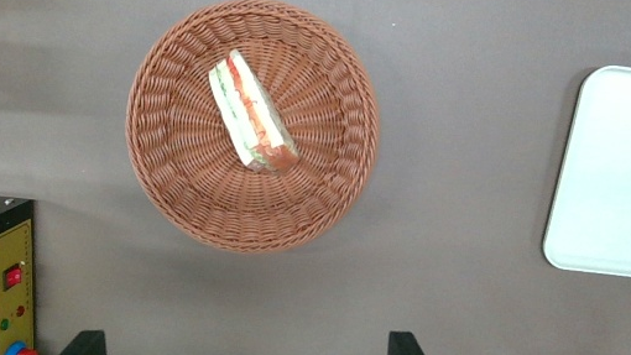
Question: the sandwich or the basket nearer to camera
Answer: sandwich

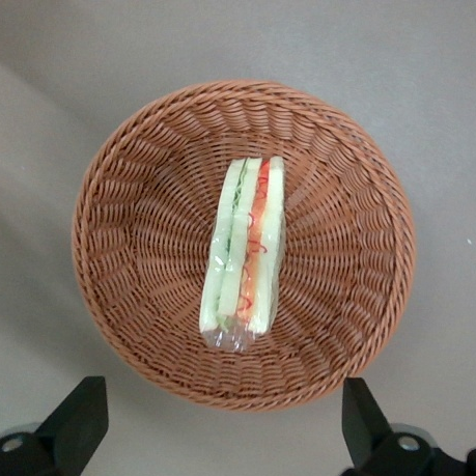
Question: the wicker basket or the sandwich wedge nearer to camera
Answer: sandwich wedge

